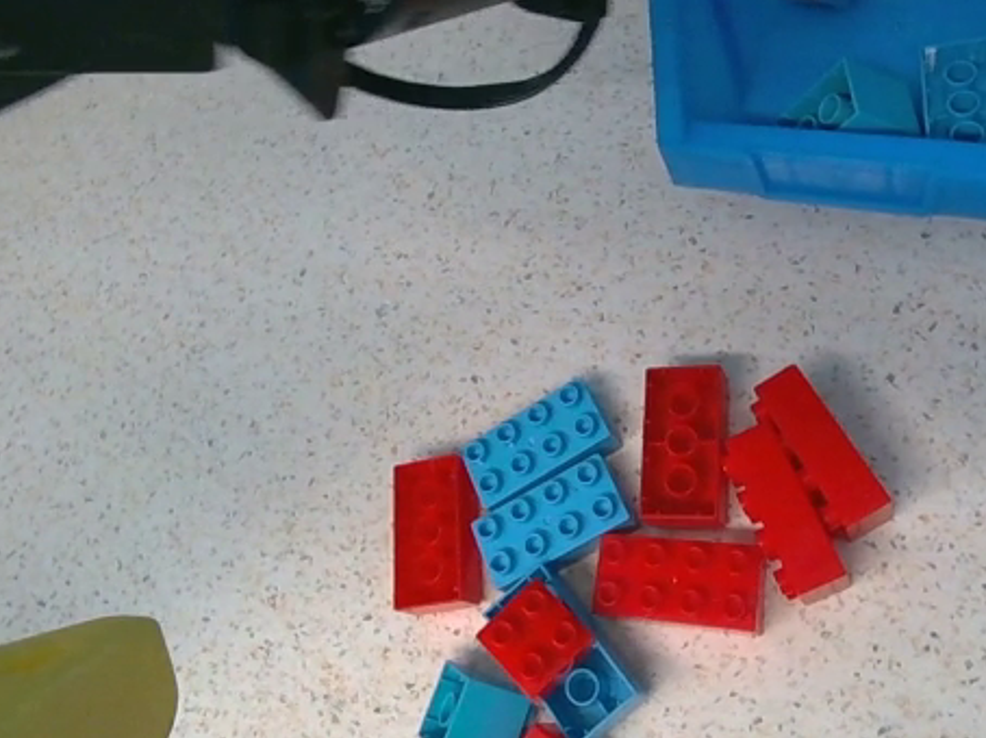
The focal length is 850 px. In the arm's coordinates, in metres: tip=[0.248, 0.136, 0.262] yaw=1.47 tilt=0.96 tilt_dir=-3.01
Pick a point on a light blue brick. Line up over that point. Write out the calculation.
Light blue brick: at (561, 430)
Going straight down, the gripper lands at: (809, 728)
Error right in the image ≈ -0.088 m
Error up in the image ≈ 0.119 m
Image right, in the arm's axes = (cos(yaw), sin(yaw)) = (cos(1.47), sin(1.47)) = (0.101, 0.995)
Image up, in the arm's axes = (-sin(yaw), cos(yaw)) = (-0.995, 0.101)
Move = error right × image right + error up × image up = -0.088 × (0.101, 0.995) + 0.119 × (-0.995, 0.101) = (-0.127, -0.076) m
Goal = tip + move = (0.248, 0.136) + (-0.127, -0.076) = (0.121, 0.060) m
Length of the move = √((-0.127)² + (-0.076)²) = 0.148 m
Lined up before moving (within 0.02 m)? 0.148 ≥ 0.02, so no
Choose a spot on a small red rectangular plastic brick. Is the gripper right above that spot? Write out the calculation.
Small red rectangular plastic brick: at (435, 498)
Going straight down, the gripper lands at: (809, 728)
Error right in the image ≈ -0.145 m
Error up in the image ≈ 0.094 m
Image right, in the arm's axes = (cos(yaw), sin(yaw)) = (cos(1.47), sin(1.47)) = (0.101, 0.995)
Image up, in the arm's axes = (-sin(yaw), cos(yaw)) = (-0.995, 0.101)
Move = error right × image right + error up × image up = -0.145 × (0.101, 0.995) + 0.094 × (-0.995, 0.101) = (-0.108, -0.135) m
Goal = tip + move = (0.248, 0.136) + (-0.108, -0.135) = (0.140, 0.001) m
Length of the move = √((-0.108)² + (-0.135)²) = 0.173 m
Lined up (within 0.02 m)? 0.173 ≥ 0.02, so no
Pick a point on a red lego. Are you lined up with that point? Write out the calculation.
Red lego: at (652, 578)
Going straight down, the gripper lands at: (809, 728)
Error right in the image ≈ -0.051 m
Error up in the image ≈ 0.053 m
Image right, in the arm's axes = (cos(yaw), sin(yaw)) = (cos(1.47), sin(1.47)) = (0.101, 0.995)
Image up, in the arm's axes = (-sin(yaw), cos(yaw)) = (-0.995, 0.101)
Move = error right × image right + error up × image up = -0.051 × (0.101, 0.995) + 0.053 × (-0.995, 0.101) = (-0.058, -0.045) m
Goal = tip + move = (0.248, 0.136) + (-0.058, -0.045) = (0.190, 0.091) m
Length of the move = √((-0.058)² + (-0.045)²) = 0.073 m
Lined up (within 0.02 m)? 0.073 ≥ 0.02, so no
